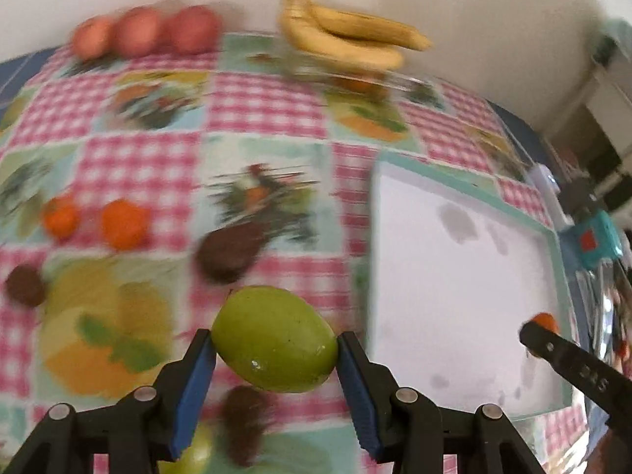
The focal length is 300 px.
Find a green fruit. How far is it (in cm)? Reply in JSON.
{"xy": [271, 337], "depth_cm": 9.9}
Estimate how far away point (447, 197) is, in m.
0.28
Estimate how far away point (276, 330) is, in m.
0.10
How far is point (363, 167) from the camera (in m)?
0.28
